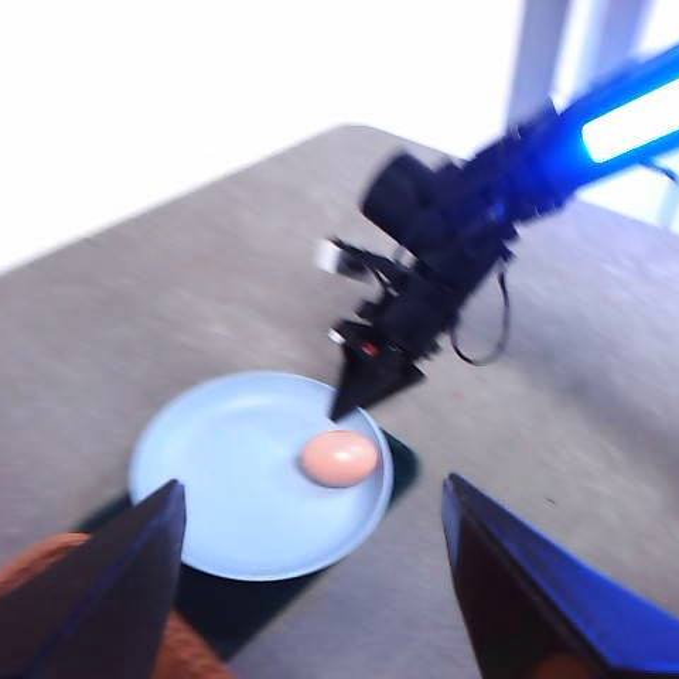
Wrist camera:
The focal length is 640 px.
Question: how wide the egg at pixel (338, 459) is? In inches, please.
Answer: Around 2.7 in, I'd say.

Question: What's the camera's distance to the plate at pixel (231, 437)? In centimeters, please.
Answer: The plate at pixel (231, 437) sits about 60.0 cm away.

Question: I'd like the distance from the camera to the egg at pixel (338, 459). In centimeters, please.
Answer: Its depth is about 54.9 cm.

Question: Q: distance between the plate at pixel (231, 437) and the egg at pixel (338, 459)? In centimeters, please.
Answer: About 11.2 cm, straight-line.

